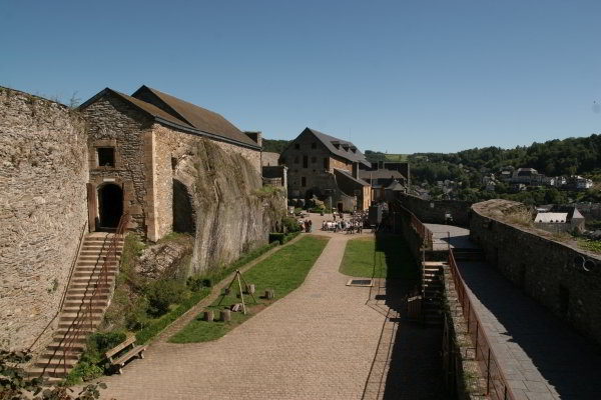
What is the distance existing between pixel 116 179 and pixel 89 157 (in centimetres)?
138

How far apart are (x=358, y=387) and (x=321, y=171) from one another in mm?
45575

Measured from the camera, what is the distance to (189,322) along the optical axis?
1694cm

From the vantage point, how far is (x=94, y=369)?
506 inches

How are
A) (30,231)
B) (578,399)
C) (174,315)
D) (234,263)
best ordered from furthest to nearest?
(234,263)
(174,315)
(30,231)
(578,399)

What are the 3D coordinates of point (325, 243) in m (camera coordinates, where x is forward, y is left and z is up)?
(33.22, -1.84, -3.27)

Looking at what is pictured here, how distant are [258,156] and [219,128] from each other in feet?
22.2

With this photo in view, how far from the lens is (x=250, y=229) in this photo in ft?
93.1

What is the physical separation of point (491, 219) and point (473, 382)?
11315 millimetres

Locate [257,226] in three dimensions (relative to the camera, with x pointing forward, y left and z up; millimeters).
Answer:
(29844, 2875, -1792)

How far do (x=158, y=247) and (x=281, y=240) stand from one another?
1524 cm

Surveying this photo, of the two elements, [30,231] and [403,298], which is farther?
[403,298]

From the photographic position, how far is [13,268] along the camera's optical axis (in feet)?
41.7

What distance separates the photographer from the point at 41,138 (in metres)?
13.8

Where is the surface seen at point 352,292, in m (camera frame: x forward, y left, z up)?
(20.89, -2.44, -4.38)

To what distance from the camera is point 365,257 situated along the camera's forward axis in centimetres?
2825

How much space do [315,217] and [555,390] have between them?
40910 millimetres

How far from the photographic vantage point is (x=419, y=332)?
15.6 meters

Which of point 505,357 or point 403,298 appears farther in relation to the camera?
point 403,298

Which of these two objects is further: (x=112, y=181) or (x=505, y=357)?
(x=112, y=181)

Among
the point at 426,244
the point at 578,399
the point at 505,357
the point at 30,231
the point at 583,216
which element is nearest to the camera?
the point at 578,399

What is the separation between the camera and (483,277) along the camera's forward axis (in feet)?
50.4

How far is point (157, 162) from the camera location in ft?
62.0
